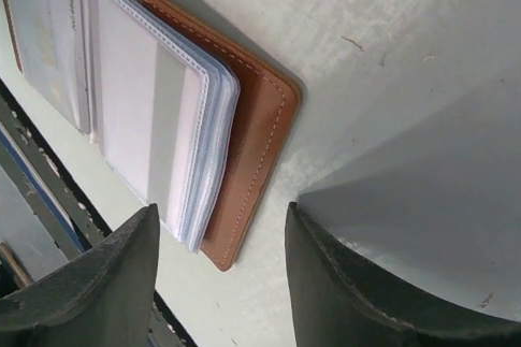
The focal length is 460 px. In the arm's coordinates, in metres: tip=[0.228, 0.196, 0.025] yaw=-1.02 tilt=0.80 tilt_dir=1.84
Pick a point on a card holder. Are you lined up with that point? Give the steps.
Card holder: pixel (271, 92)
Where the gripper would land if it went straight down: (245, 198)
Offset right in the image ≈ 0.008 m
Offset up in the image ≈ 0.044 m
Image right, in the arm's axes = (cos(yaw), sin(yaw)) = (cos(-1.02), sin(-1.02)) = (0.523, -0.852)
Image up, in the arm's axes = (-sin(yaw), cos(yaw)) = (0.852, 0.523)
Move = offset right * image right + offset up * image up = 0.008 * (0.523, -0.852) + 0.044 * (0.852, 0.523) = (0.042, 0.016) m
Target = tip + move = (0.228, 0.196) + (0.042, 0.016) = (0.270, 0.212) m
Distance to move = sqrt(0.042^2 + 0.016^2) = 0.045 m
Lined up (within 0.02 m)? 0.045 >= 0.02, so no
